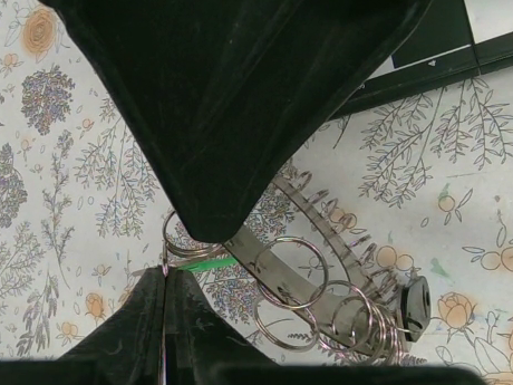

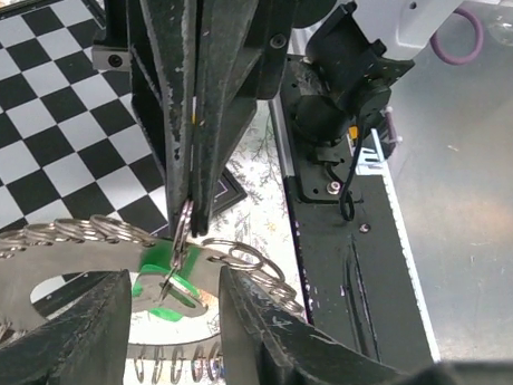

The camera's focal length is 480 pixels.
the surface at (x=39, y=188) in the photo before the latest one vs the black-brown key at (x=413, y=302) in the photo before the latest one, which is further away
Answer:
The surface at (x=39, y=188) in the photo before the latest one.
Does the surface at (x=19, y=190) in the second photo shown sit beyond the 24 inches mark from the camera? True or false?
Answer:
False.
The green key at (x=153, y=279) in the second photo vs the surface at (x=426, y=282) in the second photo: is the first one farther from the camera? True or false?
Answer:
False.
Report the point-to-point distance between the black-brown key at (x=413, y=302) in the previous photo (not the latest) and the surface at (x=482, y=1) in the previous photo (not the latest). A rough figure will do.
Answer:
6 inches.
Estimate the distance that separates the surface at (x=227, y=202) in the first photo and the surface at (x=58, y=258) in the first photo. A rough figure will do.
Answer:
12 inches.
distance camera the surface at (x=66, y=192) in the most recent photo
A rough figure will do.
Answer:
16 inches.
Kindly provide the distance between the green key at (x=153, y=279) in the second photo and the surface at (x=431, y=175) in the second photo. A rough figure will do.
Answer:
20 inches.
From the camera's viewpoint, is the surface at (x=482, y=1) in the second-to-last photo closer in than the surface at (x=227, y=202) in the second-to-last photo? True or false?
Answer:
False.
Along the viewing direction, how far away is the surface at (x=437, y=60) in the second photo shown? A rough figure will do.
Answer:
28 inches.
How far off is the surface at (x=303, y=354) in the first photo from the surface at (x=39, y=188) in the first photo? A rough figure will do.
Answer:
10 inches.
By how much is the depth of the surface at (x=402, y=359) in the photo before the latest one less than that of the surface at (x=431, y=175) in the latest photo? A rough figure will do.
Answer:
13 inches.
